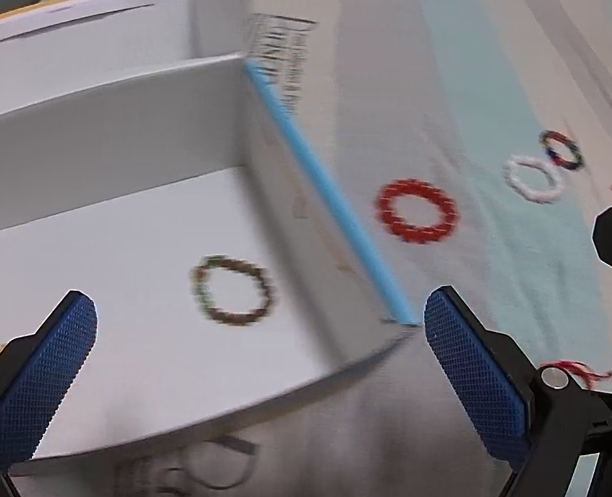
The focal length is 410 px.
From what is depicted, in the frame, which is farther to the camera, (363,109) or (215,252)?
(363,109)

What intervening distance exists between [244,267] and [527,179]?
1.051 ft

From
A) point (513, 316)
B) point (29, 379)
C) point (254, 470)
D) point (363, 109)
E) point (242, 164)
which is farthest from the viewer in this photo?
point (363, 109)

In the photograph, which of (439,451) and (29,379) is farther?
(439,451)

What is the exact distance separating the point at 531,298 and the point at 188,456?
30.8 cm

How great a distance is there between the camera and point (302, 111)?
1.397 ft

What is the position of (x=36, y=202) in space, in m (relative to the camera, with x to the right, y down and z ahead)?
(-0.232, -0.033, 0.298)

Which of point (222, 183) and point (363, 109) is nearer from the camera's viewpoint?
point (222, 183)

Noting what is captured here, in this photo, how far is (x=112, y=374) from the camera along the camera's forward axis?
26.1 centimetres

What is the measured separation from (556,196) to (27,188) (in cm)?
52.4

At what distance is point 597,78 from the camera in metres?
0.576

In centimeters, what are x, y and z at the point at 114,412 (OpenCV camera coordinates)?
(-12.8, 12.0, 24.8)

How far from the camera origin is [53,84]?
401 mm

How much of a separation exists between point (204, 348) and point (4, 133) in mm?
219

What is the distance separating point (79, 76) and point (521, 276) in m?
0.537

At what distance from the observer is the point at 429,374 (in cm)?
29.3

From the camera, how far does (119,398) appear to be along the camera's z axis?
254 mm

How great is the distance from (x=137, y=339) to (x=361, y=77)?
0.396m

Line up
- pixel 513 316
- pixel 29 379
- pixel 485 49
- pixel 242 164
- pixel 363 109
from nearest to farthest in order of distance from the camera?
pixel 29 379
pixel 513 316
pixel 242 164
pixel 363 109
pixel 485 49

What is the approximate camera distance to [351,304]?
240 millimetres

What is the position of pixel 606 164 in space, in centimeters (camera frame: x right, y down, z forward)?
(41.6, -9.3, 44.1)

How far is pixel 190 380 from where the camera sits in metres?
0.270

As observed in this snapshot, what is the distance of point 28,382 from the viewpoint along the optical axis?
2.72 inches
